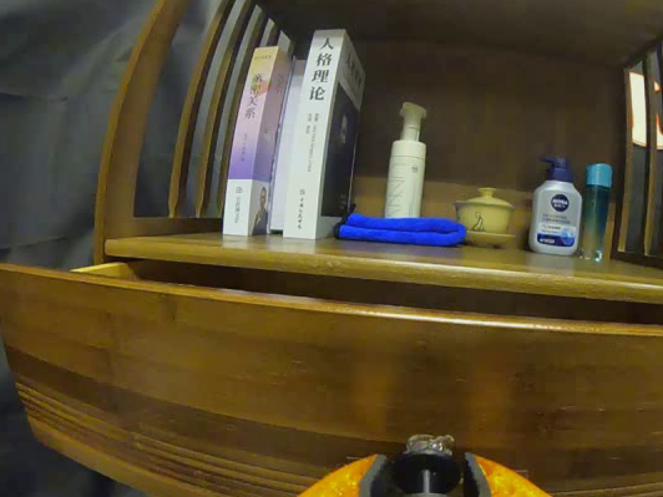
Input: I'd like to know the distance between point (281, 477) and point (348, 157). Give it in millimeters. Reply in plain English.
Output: The 3D distance between point (281, 477) and point (348, 157) comes to 445 millimetres.
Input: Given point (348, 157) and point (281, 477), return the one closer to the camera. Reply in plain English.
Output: In this photo, of point (348, 157) and point (281, 477), the one closer to the camera is point (281, 477).
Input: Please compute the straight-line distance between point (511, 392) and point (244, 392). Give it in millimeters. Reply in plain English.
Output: The real-world distance between point (511, 392) and point (244, 392) is approximately 107 millimetres.
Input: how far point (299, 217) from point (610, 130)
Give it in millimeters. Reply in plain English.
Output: From point (299, 217) to point (610, 130) it is 492 millimetres.
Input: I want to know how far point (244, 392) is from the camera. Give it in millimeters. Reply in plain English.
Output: The camera is separated from point (244, 392) by 157 millimetres.
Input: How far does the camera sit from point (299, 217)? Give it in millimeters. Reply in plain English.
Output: Looking through the camera, point (299, 217) is about 414 millimetres away.
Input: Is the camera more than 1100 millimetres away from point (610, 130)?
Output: no
